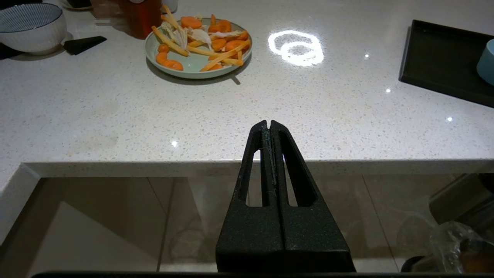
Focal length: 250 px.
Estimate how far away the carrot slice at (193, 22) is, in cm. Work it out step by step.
True size ~ 4.0 cm
Edge pixels: (180, 22), (201, 22)
Size in pixels = 201 - 180 = 21 px
Distance = focal length * true size / size in pixels = 250 * 4.0 / 21 = 47.6 cm
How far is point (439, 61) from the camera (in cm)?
48.8
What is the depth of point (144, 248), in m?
0.80
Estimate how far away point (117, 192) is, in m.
0.61
